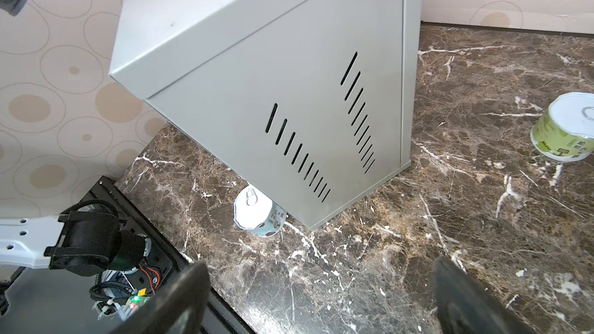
- TCP to the can at (260, 217) along tool axis: 0.224 meters.
- TCP lateral offset to the can at (260, 217): Left by 0.095 meters.
